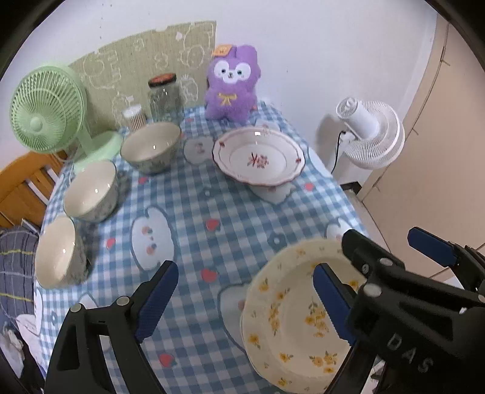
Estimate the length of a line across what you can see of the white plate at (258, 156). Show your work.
Actual size: about 17.4 cm
Opposite edges: (212, 153), (304, 159)
Size in pixels = sqrt((304 - 212)^2 + (159 - 153)^2) = 92 px
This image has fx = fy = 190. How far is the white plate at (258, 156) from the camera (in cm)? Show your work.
Depth = focal length * actual size / size in pixels = 190 * 17.4 / 92 = 35.9 cm
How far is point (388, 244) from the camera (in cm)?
104.0
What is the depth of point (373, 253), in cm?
8.0
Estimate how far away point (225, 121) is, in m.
0.443
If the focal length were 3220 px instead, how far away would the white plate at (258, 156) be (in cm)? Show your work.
Depth = focal length * actual size / size in pixels = 3220 * 17.4 / 92 = 609.0 cm
